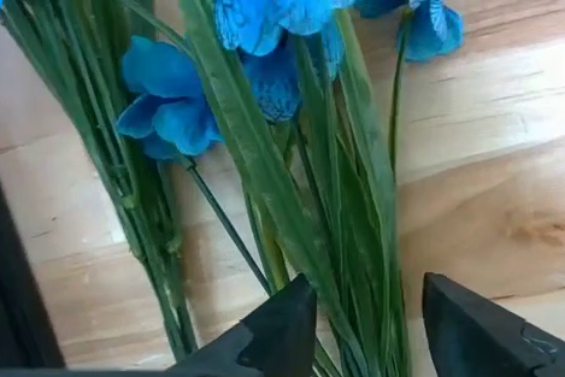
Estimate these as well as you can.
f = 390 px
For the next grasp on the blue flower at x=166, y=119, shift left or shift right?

It's left for the blue flower at x=166, y=119.

